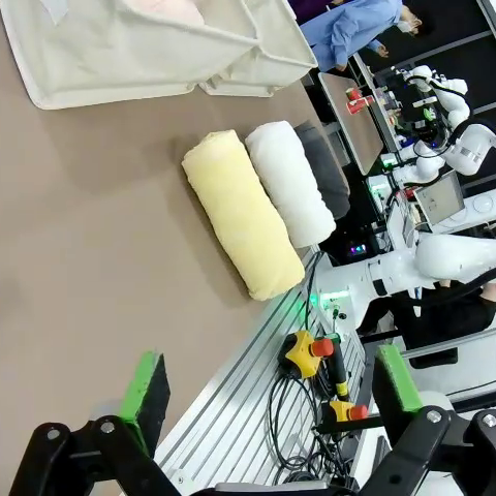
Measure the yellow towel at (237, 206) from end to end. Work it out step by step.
Actual size: about 20.7 cm
Edges: (203, 140), (282, 292)
Size in the image = sqrt((282 - 203)^2 + (292 - 140)^2) = 171 px
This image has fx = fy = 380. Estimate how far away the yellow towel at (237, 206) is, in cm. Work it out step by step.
Depth = focal length * actual size / size in the image = 380 * 20.7 / 171 = 46.0 cm
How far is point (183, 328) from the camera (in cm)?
37.5
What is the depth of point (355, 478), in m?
0.815
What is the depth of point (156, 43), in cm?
29.5
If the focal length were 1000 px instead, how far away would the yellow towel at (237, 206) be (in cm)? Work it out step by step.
Depth = focal length * actual size / size in the image = 1000 * 20.7 / 171 = 121.1 cm
